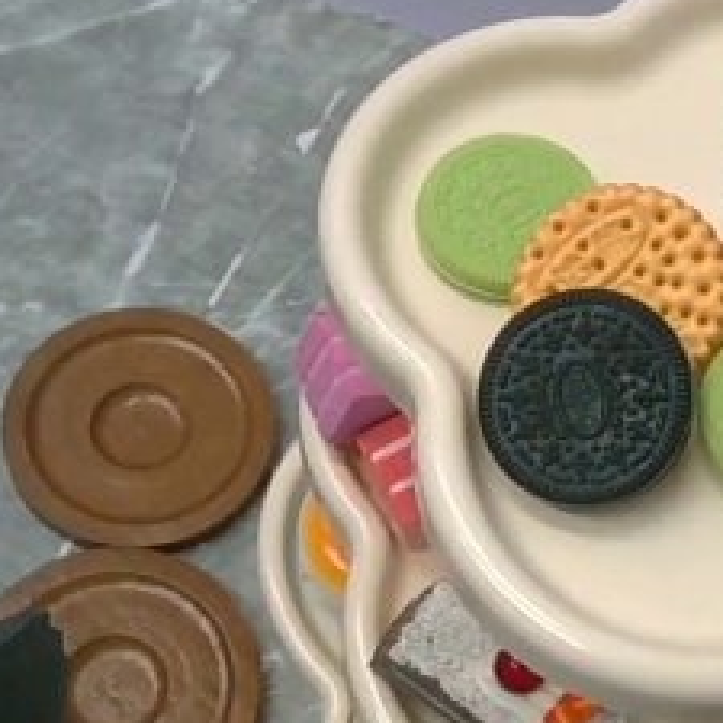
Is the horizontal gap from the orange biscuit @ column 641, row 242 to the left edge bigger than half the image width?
yes
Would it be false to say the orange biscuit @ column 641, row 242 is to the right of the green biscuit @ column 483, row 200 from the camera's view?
no
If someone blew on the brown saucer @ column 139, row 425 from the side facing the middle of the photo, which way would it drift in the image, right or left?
left
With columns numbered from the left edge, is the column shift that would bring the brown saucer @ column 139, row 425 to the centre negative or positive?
positive
